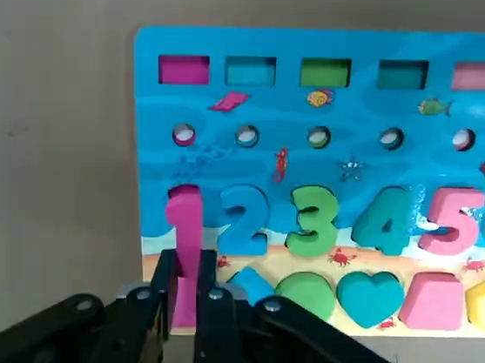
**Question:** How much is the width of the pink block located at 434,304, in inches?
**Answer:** roughly 1.3 in

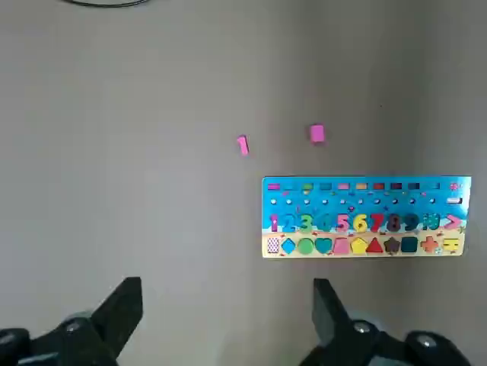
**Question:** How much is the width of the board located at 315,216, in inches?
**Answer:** roughly 6.9 in

